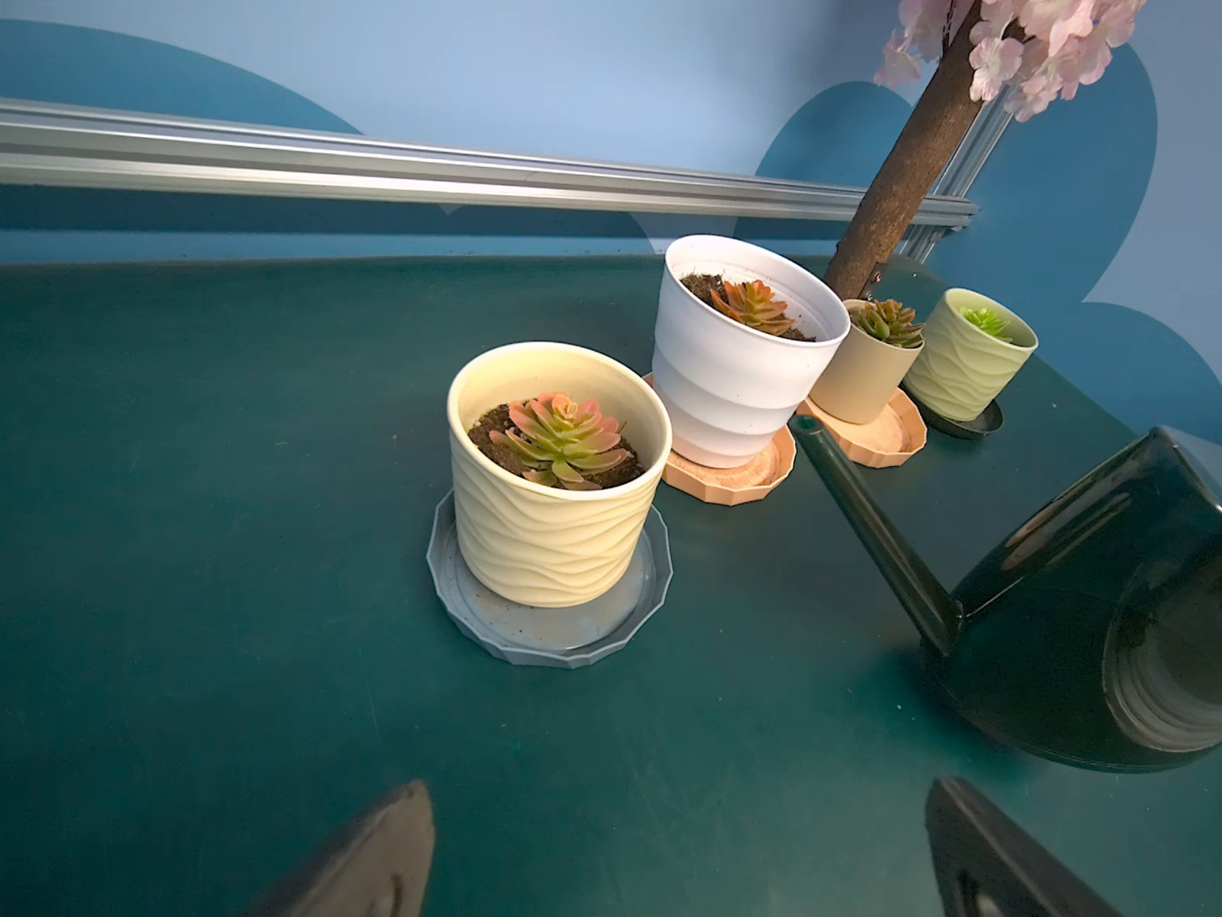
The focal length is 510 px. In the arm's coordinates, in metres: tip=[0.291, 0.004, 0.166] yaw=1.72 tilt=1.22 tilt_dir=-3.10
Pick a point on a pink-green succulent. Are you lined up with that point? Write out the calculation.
Pink-green succulent: at (562, 437)
Going straight down, the gripper lands at: (578, 893)
Offset right in the picture ≈ -0.039 m
Offset up in the picture ≈ 0.161 m
Picture right, in the arm's axes = (cos(yaw), sin(yaw)) = (cos(1.72), sin(1.72)) = (-0.149, 0.989)
Picture up, in the arm's axes = (-sin(yaw), cos(yaw)) = (-0.989, -0.149)
Move = offset right × picture right + offset up × picture up = -0.039 × (-0.149, 0.989) + 0.161 × (-0.989, -0.149) = (-0.153, -0.063) m
New position = tip + move = (0.291, 0.004) + (-0.153, -0.063) = (0.138, -0.059) m
Length of the move = √((-0.153)² + (-0.063)²) = 0.165 m
Lined up (within 0.02 m)? 0.165 ≥ 0.02, so no
